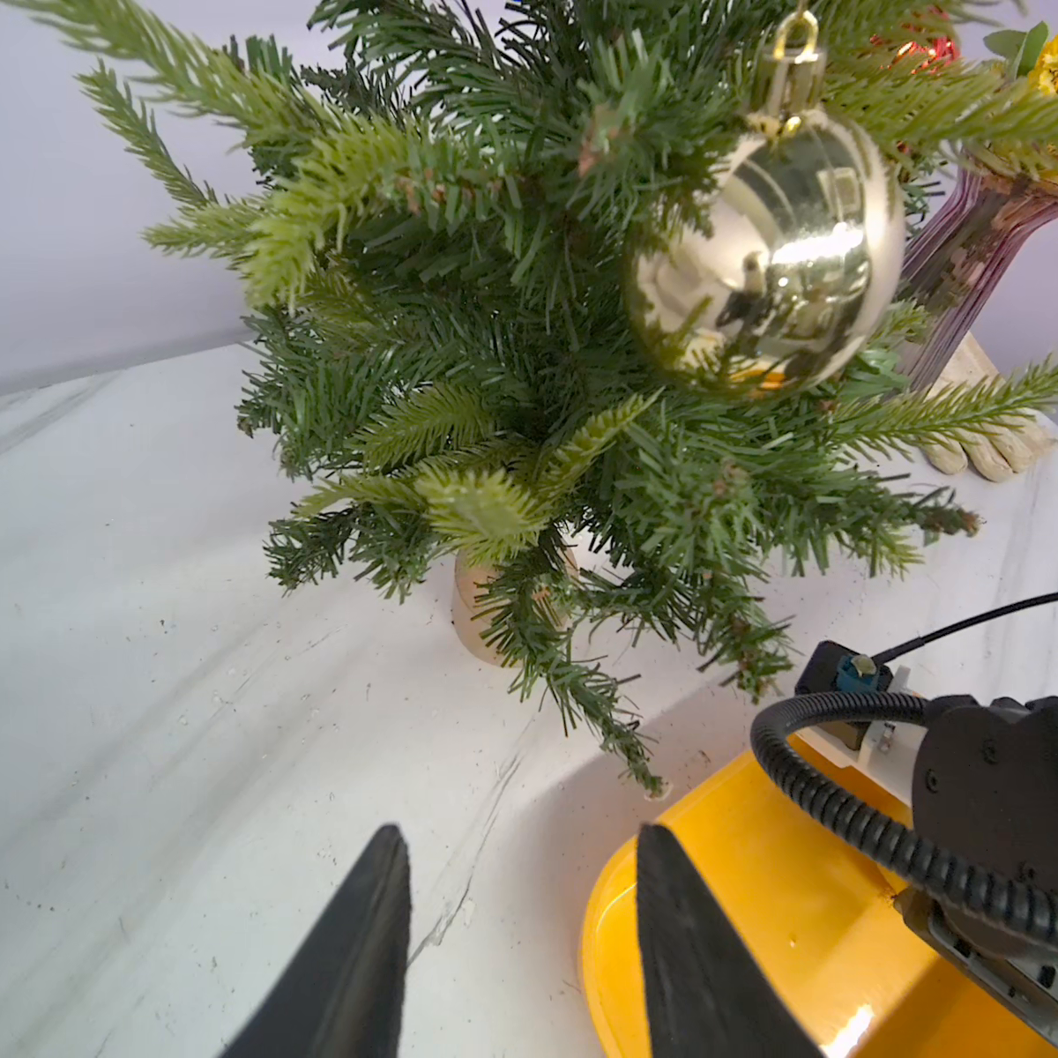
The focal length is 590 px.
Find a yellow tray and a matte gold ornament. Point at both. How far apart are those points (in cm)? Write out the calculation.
Yellow tray: at (866, 986), depth ≈ 31.1 cm
Matte gold ornament: at (754, 302), depth ≈ 12.0 cm
Difference in the image plane ≈ 30.0 cm
Depth difference = 31.1 - 12.0 = 19.1 cm
Total distance = sqrt(difference in the image plane^2 + depth difference^2) = sqrt(30.0^2 + 19.1^2) = 35.6 cm
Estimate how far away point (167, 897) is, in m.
0.290
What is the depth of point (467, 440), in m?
0.234
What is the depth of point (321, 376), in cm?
20.3
